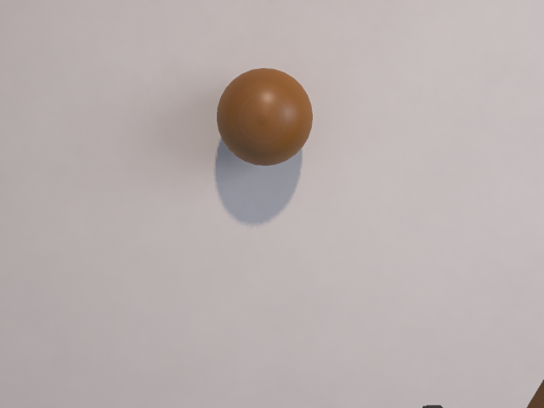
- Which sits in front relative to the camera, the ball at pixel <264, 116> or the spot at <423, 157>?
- the ball at pixel <264, 116>
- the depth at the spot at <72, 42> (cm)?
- approximately 20.8 cm
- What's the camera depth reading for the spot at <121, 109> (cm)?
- approximately 21.3 cm
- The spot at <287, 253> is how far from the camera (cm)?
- approximately 22.5 cm
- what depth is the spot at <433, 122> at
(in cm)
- approximately 21.2 cm
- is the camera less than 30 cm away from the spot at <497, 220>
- yes
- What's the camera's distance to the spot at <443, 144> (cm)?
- approximately 21.4 cm
